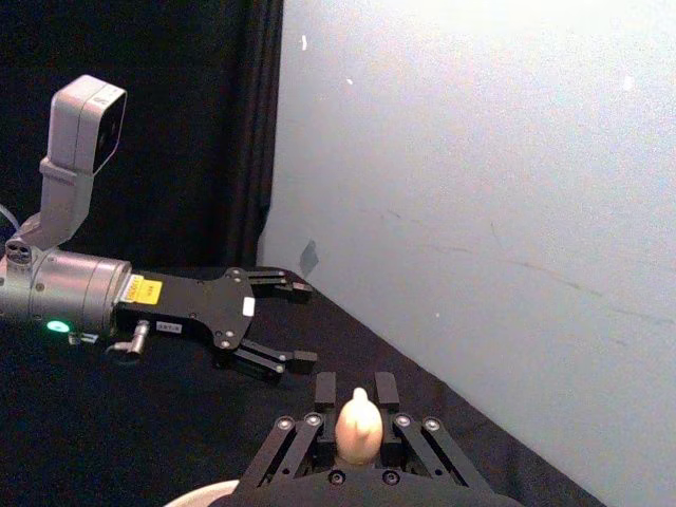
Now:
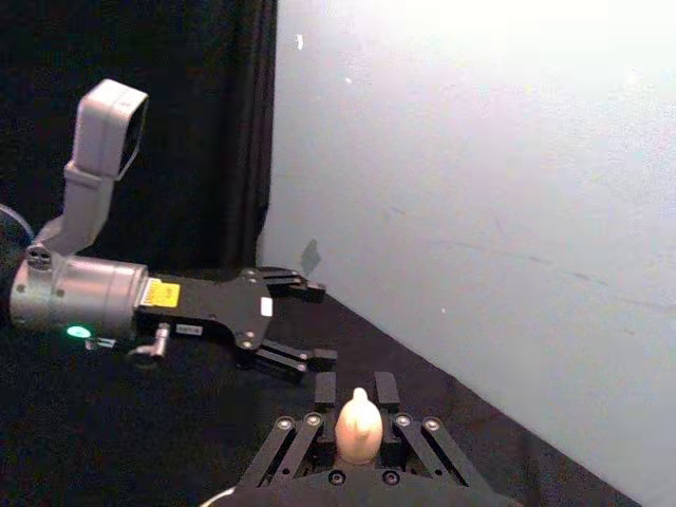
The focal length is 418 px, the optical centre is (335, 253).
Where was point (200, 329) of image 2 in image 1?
[179, 327]
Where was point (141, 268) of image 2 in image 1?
[122, 265]
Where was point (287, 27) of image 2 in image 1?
[292, 28]
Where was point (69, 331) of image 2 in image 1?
[48, 325]
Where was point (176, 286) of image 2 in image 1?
[158, 284]
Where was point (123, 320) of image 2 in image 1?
[101, 316]
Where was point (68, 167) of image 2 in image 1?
[43, 162]
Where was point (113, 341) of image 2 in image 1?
[96, 337]
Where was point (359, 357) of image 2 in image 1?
[351, 360]
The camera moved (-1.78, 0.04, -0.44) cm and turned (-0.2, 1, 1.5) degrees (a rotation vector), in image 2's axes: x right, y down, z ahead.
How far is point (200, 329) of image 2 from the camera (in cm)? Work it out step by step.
In image 1: (179, 327)
Lens distortion: small
Without the rotation = (179, 327) rotated by (0.2, -1, -1.5) degrees = (173, 330)
Disparity in x = 173 - 200 = -27 px
Pixels from centre = 173 - 335 = -162 px
Depth = (focal length * move right - pixels from centre * move ahead) / disparity = (418 * (-1.78) - (-162) * (-0.44)) / (-27) = (-744.04 - 71.28) / (-27) = -815.32 / (-27) = 30.2 cm
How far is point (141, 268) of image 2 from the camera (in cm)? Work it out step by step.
In image 1: (122, 265)
Lens distortion: small
Without the rotation = (122, 265) rotated by (0.2, -1, -1.5) degrees = (113, 269)
Disparity in x = 113 - 141 = -28 px
Pixels from centre = 113 - 335 = -222 px
Depth = (focal length * move right - pixels from centre * move ahead) / disparity = (418 * (-1.78) - (-222) * (-0.44)) / (-28) = (-744.04 - 97.68) / (-28) = -841.72 / (-28) = 30.1 cm
